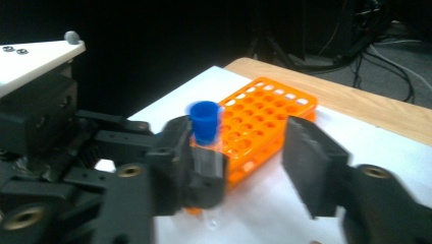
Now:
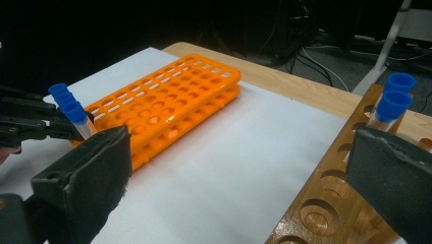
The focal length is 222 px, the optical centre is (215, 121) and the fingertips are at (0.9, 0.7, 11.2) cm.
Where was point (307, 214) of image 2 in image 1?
out of view
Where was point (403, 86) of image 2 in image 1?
out of view
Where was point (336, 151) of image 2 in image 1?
out of view
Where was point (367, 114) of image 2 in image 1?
out of view
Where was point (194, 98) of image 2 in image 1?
[270, 128]
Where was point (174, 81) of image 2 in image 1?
[246, 109]
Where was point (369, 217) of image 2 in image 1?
out of view
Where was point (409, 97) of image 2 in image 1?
out of view
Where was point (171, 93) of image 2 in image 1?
[245, 122]
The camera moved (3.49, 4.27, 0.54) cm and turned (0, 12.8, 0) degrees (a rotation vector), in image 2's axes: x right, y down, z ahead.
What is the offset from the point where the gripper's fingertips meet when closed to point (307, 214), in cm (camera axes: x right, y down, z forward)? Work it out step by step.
Same point in image 1: out of view, so can't triangulate
Estimated depth ≈ 13.7 cm
Right of the camera = (x − centre x) × depth / focal length = (307 − 215) × 13.7 / 222 = 5.7 cm
Down from the camera = (y − centre y) × depth / focal length = (214 − 121) × 13.7 / 222 = 5.7 cm
From the fingertips = (right, down, depth) − fingertips = (5.7, 5.7, 13.7) − (0.9, 0.7, 11.2) = (4.8, 5.0, 2.5) cm
If I closed now, would that point be between the fingertips? no
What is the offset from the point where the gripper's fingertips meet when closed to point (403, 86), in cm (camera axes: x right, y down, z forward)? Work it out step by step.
Same point in image 1: out of view, so can't triangulate
Estimated depth ≈ 15.7 cm
Right of the camera ≈ 13.5 cm
Down from the camera ≈ -2.5 cm
From the fingertips = (right, down, depth) − fingertips = (13.5, -2.5, 15.7) − (0.9, 0.7, 11.2) = (12.6, -3.2, 4.5) cm
If I closed now, would that point be between the fingertips? no
